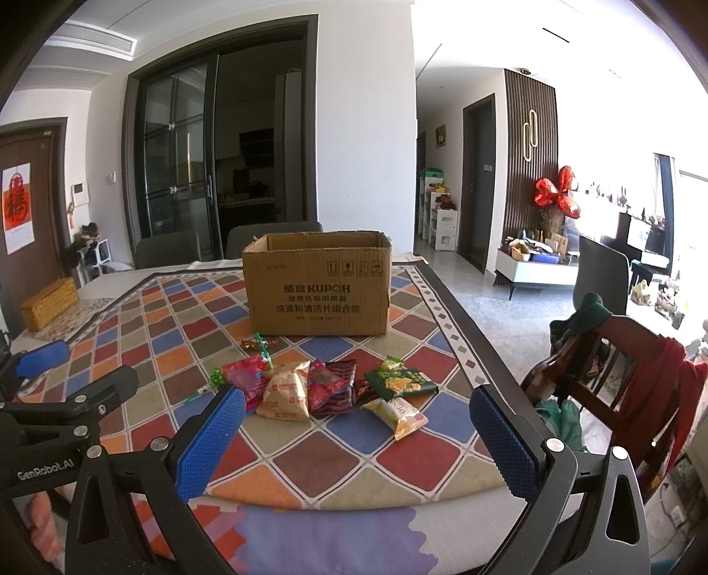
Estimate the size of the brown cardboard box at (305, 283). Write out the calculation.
True span ≈ 22.4 cm
Edges: (246, 283), (390, 283)
Span in pixels = 390 - 246 = 144 px
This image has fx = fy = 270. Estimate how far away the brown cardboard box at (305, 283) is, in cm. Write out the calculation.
Distance from the camera = focal length * true span / span in pixels = 270 * 22.4 / 144 = 42.0 cm
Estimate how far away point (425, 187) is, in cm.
390.2
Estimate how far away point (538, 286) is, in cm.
218.3
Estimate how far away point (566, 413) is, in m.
0.39
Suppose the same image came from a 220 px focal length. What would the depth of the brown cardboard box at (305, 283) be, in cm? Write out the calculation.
Distance from the camera = focal length * true span / span in pixels = 220 * 22.4 / 144 = 34.2 cm
